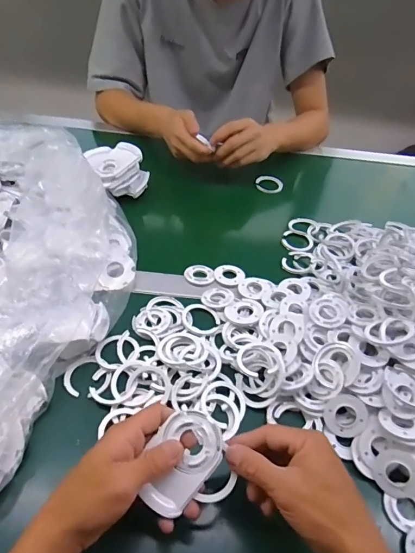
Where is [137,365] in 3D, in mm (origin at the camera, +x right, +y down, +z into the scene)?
(-80, 101, 457)

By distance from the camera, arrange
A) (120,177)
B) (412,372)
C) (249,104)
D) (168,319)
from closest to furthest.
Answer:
(412,372), (168,319), (120,177), (249,104)

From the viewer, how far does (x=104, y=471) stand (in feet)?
1.021

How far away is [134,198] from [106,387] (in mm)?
364

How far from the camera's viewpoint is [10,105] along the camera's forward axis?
81.04 inches

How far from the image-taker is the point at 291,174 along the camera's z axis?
38.45 inches

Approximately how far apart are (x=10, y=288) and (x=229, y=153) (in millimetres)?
426

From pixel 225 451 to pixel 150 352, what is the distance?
16.8 cm

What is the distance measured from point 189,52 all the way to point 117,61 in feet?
0.502

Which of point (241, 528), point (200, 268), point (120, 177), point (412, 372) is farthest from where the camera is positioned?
point (120, 177)

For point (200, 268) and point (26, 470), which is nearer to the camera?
point (26, 470)

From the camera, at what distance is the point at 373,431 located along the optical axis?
417 millimetres

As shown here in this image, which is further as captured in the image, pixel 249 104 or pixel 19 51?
pixel 19 51

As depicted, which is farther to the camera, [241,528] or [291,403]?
[291,403]

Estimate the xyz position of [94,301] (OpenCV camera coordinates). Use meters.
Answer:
(-0.137, 0.030, 0.486)

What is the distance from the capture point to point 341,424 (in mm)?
431

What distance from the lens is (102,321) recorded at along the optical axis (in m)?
0.466

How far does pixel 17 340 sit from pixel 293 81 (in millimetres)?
762

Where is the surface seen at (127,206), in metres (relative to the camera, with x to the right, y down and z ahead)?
(-0.140, -0.123, 0.705)

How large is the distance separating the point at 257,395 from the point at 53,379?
0.740ft

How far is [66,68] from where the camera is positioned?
6.766 ft

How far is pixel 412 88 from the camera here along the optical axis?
2.113 m

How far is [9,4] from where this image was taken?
174.6 centimetres
